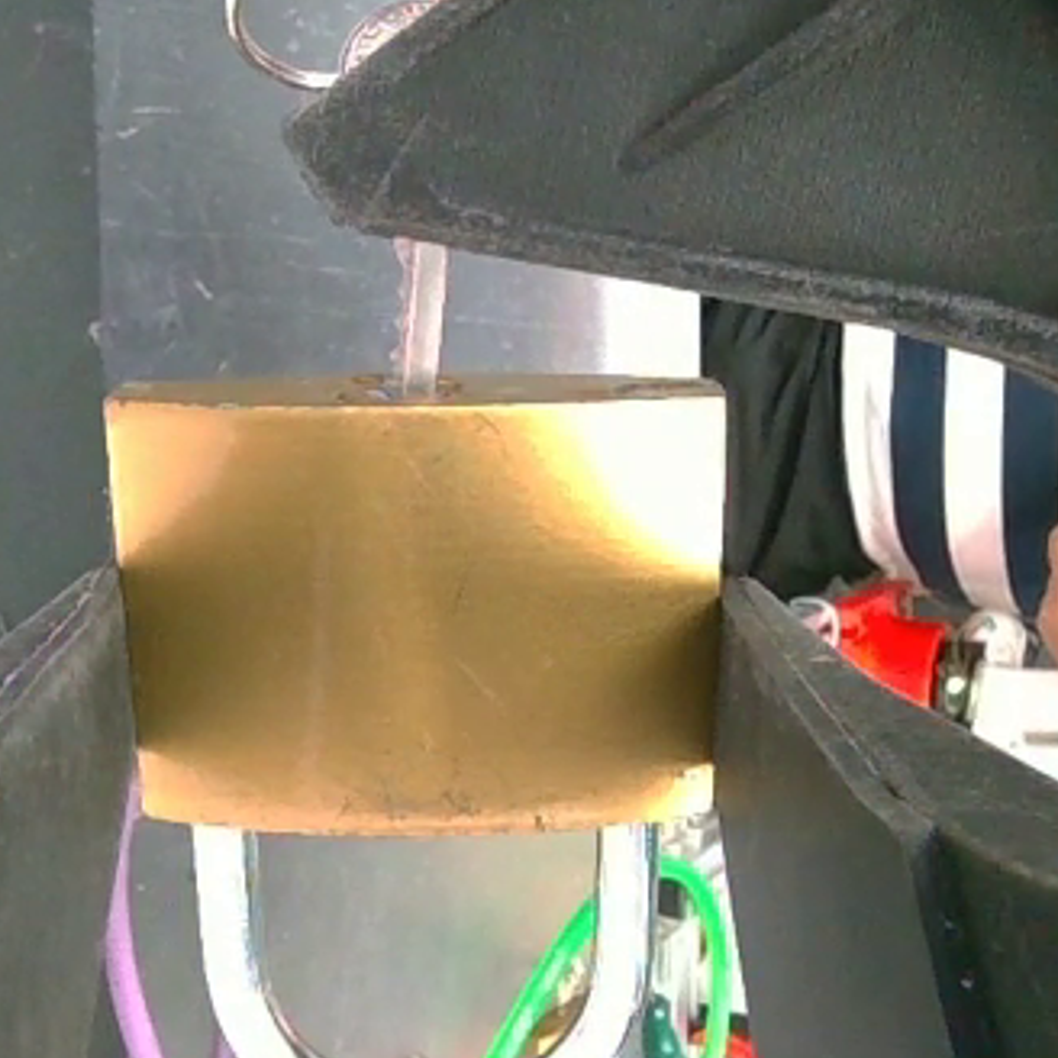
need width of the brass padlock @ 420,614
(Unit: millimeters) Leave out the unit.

63

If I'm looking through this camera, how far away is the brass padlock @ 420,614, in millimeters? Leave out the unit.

132

